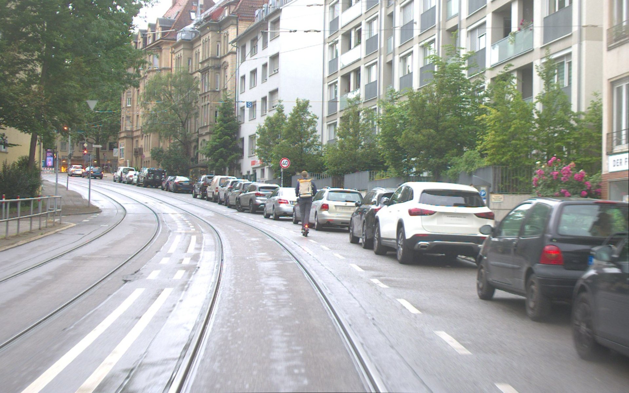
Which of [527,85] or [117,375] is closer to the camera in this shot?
[117,375]

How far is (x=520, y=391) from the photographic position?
8323 mm

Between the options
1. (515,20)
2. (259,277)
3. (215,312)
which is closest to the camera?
(215,312)

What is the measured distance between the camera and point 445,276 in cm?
1844

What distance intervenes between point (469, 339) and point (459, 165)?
32.4 m

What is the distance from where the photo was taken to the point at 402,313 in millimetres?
12997

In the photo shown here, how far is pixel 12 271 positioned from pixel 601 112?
23932mm

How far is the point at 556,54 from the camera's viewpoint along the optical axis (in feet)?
134

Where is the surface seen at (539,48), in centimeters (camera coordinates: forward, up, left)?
(4255, 543, -861)

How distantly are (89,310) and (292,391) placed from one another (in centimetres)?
524

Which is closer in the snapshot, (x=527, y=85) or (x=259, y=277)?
(x=259, y=277)

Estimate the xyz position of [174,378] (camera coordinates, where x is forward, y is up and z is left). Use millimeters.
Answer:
(8674, -1429, 1065)

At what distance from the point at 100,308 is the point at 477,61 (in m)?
39.8

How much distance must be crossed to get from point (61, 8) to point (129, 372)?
157 feet

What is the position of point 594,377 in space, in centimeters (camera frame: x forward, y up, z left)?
(911, -149, -229)

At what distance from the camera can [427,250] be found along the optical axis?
851 inches

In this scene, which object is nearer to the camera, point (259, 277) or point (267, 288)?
point (267, 288)

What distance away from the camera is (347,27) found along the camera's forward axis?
7713 centimetres

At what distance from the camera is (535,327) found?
476 inches

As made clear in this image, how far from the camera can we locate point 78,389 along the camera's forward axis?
8077mm

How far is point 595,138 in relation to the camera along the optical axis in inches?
1422

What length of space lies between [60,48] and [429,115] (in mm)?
25937

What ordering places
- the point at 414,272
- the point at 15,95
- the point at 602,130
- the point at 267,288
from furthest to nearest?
the point at 15,95, the point at 602,130, the point at 414,272, the point at 267,288
